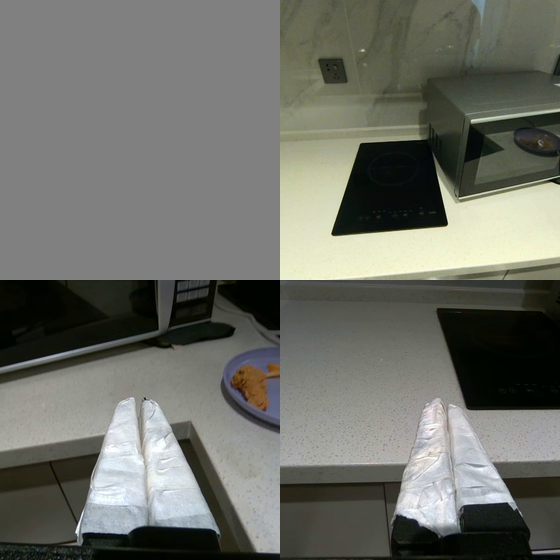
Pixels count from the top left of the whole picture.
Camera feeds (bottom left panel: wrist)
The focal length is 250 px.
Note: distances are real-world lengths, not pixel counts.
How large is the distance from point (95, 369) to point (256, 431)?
0.932ft

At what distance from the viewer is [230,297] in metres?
0.706

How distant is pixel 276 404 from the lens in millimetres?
379

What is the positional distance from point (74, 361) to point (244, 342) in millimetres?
330

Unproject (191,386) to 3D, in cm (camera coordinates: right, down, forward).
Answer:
(7.9, -5.3, 40.8)

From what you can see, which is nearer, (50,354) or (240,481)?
(240,481)

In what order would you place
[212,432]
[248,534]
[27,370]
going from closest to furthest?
[248,534] < [212,432] < [27,370]

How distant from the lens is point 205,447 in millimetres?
330

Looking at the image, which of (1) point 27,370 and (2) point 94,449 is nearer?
(2) point 94,449

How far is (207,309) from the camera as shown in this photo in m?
0.523

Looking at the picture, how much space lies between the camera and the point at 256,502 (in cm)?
27.9

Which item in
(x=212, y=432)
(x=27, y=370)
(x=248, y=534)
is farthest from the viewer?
(x=27, y=370)

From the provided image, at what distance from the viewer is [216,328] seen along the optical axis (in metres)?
0.537

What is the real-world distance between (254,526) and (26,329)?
1.387 feet

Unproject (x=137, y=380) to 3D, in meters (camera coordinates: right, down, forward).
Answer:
(-0.006, -0.066, 0.425)

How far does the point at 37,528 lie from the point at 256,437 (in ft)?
1.346

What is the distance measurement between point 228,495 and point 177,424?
115 millimetres

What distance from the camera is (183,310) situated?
50.1 cm

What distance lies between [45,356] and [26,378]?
58 millimetres

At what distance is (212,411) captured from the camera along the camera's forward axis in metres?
0.371

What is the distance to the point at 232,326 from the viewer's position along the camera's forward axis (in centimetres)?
54.4

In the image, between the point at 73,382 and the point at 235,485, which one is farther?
the point at 73,382

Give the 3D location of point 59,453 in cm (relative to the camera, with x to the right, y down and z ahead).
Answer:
(-11.5, 4.8, 34.7)
